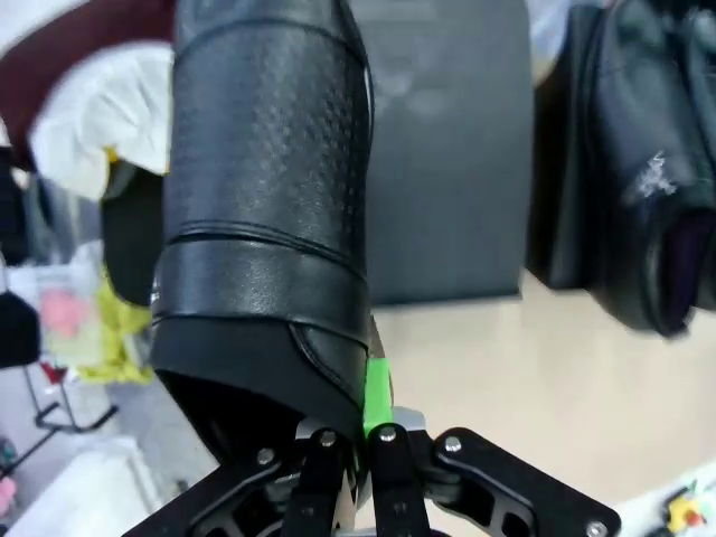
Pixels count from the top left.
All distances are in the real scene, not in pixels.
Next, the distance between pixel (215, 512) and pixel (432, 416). 36.3 cm
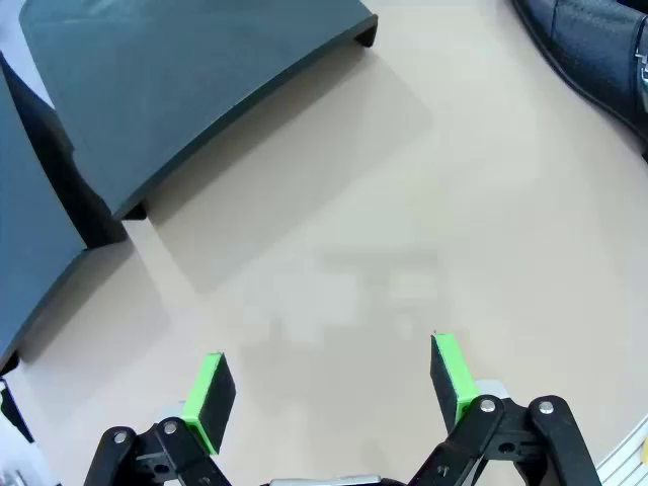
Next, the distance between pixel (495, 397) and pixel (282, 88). 25.3 cm
